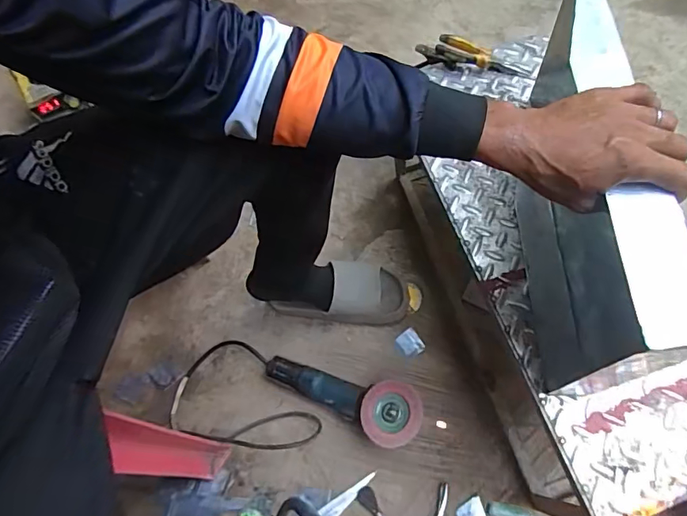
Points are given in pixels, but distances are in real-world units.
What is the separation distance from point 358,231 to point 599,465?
629 millimetres

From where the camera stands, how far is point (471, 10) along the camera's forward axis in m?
1.226

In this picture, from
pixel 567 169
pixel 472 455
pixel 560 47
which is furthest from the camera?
pixel 472 455

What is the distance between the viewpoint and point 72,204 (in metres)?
0.464

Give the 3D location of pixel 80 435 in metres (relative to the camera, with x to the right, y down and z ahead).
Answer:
(-0.204, 0.138, 0.402)

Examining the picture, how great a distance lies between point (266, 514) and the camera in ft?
2.644

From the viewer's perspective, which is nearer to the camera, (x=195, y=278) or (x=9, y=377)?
(x=9, y=377)

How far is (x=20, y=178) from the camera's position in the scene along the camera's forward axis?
1.384 ft

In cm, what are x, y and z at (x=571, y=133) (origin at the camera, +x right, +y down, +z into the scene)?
(17.3, -9.4, 31.4)

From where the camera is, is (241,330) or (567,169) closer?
(567,169)

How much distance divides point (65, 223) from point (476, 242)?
1.534 ft

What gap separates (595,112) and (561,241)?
0.966 feet

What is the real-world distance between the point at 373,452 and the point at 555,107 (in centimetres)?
67.0

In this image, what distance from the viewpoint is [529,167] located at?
1.077ft

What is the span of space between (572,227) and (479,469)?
1.446 ft

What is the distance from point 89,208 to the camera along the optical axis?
0.471 m

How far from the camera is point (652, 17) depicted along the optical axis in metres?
1.117

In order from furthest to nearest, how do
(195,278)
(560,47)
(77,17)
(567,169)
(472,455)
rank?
(195,278) > (472,455) > (560,47) > (567,169) > (77,17)

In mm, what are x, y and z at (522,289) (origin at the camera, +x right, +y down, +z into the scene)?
(237, 40, 571)

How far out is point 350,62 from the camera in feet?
1.135

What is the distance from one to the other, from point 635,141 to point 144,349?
3.039 feet

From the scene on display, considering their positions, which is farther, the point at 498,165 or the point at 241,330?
the point at 241,330

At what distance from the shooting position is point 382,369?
872 millimetres
